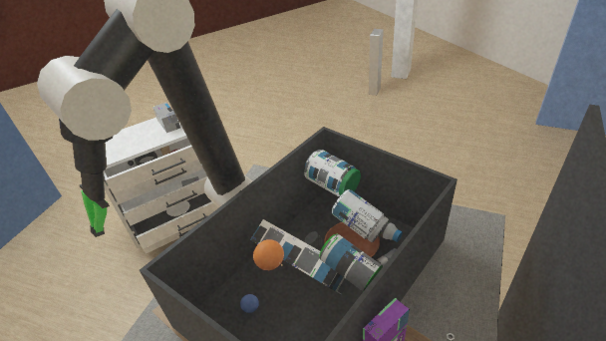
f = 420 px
camera-to-jar seen at (360, 215) distance (centimeters): 99.7
measured depth of the ball seen at (249, 303) (centimeters): 96.8
the point at (304, 149) range from camera (centimeters): 113.2
depth reading for the point at (228, 168) (centimeters): 102.2
